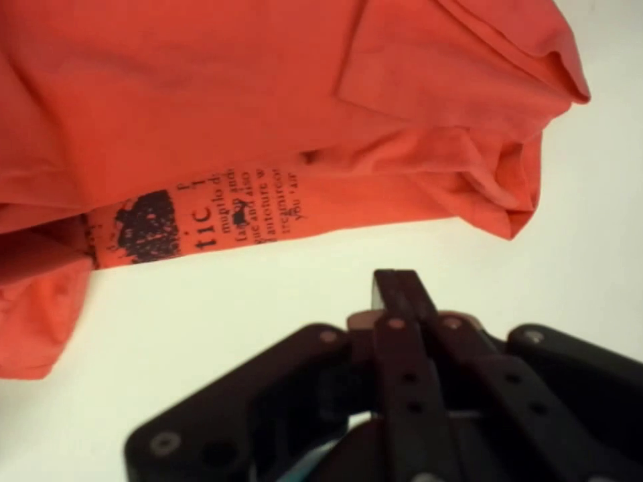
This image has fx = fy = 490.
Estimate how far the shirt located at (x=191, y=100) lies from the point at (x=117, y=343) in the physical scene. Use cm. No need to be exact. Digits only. 17
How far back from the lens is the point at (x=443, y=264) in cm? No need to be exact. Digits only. 32
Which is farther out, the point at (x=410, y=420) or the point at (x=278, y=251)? point at (x=278, y=251)
